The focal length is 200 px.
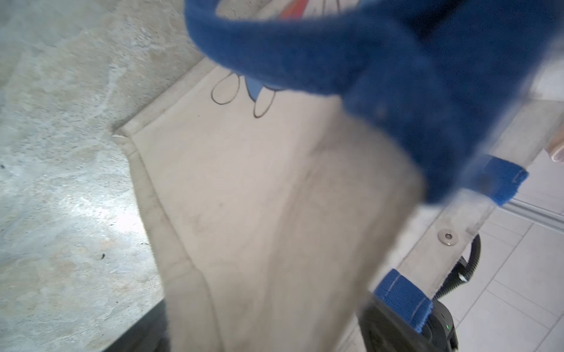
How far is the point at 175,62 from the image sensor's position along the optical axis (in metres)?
0.19

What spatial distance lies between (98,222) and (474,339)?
3.320ft

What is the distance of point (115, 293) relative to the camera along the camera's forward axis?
252mm

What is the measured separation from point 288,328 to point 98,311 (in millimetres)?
288

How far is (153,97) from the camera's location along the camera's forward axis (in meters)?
0.19

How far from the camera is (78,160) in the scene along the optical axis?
0.18m

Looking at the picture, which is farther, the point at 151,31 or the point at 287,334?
the point at 151,31

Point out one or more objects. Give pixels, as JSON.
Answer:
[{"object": "blue handle", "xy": [335, 51]}]

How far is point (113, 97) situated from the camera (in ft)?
0.58

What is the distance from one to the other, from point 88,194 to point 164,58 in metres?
0.14

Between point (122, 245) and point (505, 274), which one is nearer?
point (122, 245)

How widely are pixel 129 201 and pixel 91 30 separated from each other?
0.488 ft

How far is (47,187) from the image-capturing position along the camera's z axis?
0.579 ft

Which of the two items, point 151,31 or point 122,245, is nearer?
point 151,31

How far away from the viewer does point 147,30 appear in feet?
0.56

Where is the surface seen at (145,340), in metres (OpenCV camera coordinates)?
(-0.043, 0.049, 0.064)

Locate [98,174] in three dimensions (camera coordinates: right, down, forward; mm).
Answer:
(-176, -5, 194)

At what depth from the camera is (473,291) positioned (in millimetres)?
679
